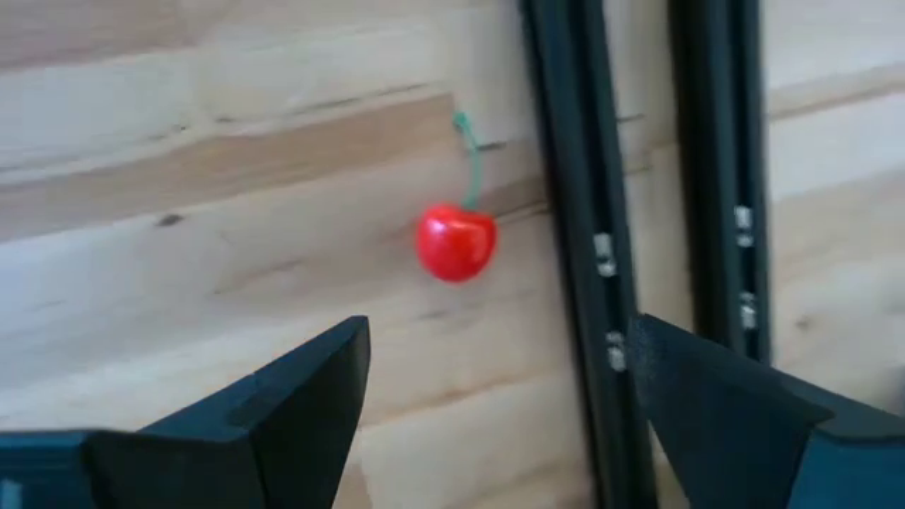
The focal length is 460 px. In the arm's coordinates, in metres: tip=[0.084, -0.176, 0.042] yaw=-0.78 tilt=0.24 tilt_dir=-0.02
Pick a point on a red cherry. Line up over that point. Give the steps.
Red cherry: pixel (457, 231)
Spot straight below the gripper: (464, 283)
Offset right in the image ~ -0.003 m
Offset up in the image ~ 0.018 m
Image right, in the arm's axes = (cos(yaw), sin(yaw)) = (cos(-0.78), sin(-0.78)) = (0.711, -0.703)
Image up, in the arm's axes = (-sin(yaw), cos(yaw)) = (0.703, 0.711)
Move = offset right * image right + offset up * image up = -0.003 * (0.711, -0.703) + 0.018 * (0.703, 0.711) = (0.011, 0.015) m
Goal = tip + move = (0.084, -0.176) + (0.011, 0.015) = (0.095, -0.161) m
Length of the move = sqrt(0.011**2 + 0.015**2) = 0.019 m
Lined up to begin with (within 0.02 m)? 0.019 < 0.02, so yes
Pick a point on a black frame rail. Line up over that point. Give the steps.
Black frame rail: pixel (714, 26)
Spot straight below the gripper: (464, 283)
Offset right in the image ~ 0.088 m
Offset up in the image ~ 0.089 m
Image right, in the arm's axes = (cos(yaw), sin(yaw)) = (cos(-0.78), sin(-0.78)) = (0.711, -0.703)
Image up, in the arm's axes = (-sin(yaw), cos(yaw)) = (0.703, 0.711)
Move = offset right * image right + offset up * image up = 0.088 * (0.711, -0.703) + 0.089 * (0.703, 0.711) = (0.125, 0.001) m
Goal = tip + move = (0.084, -0.176) + (0.125, 0.001) = (0.209, -0.175) m
Length of the move = sqrt(0.125**2 + 0.001**2) = 0.125 m
Lined up to begin with (within 0.02 m)? 0.125 >= 0.02, so no
